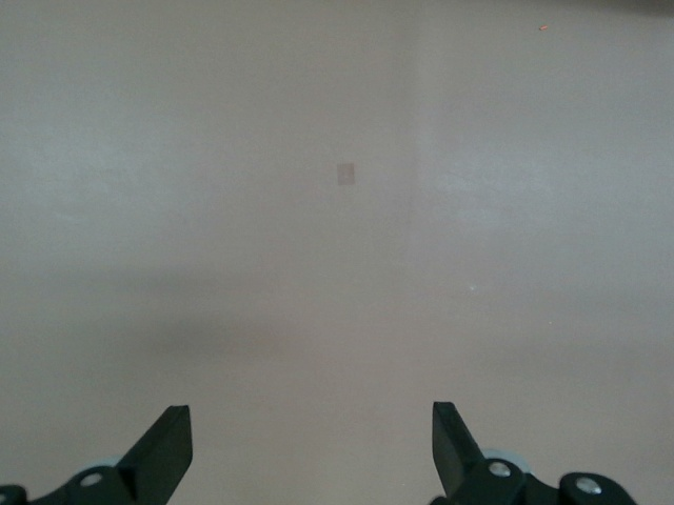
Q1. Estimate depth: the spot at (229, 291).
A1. 58.6 cm

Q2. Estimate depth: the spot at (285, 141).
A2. 56.5 cm

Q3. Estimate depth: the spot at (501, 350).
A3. 60.4 cm

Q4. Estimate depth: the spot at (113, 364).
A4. 59.1 cm

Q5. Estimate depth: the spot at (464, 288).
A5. 59.3 cm

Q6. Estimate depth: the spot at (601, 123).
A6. 57.2 cm

